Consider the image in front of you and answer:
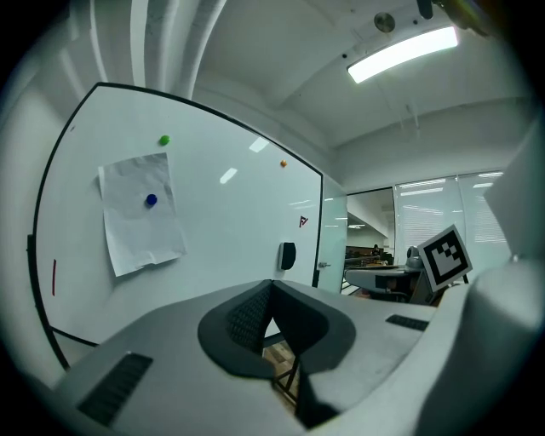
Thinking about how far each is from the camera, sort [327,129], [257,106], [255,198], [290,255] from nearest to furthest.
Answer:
[255,198], [290,255], [257,106], [327,129]

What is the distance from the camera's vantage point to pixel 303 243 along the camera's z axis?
2.034 feet

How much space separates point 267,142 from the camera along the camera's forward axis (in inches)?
20.51

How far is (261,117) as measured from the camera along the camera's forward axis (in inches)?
62.34

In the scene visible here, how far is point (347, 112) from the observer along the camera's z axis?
1.694 metres

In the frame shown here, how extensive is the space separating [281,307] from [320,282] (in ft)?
6.848

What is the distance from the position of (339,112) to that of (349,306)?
2800 millimetres

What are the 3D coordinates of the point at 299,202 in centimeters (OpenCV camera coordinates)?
(13.4, -7.8, 61.6)

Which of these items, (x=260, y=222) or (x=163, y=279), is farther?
(x=260, y=222)

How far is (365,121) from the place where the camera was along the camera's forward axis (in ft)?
5.687

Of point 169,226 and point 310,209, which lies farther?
point 310,209

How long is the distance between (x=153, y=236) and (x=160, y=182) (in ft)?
0.494

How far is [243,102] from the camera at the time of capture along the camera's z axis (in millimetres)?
1432

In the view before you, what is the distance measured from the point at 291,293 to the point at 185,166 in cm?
42.9

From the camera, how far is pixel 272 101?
1601mm

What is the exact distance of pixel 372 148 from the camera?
1.996 meters

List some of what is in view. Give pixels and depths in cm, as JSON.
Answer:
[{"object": "eraser", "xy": [287, 255], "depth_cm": 52.0}]

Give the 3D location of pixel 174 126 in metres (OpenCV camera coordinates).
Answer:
(-0.315, -0.297, 0.303)
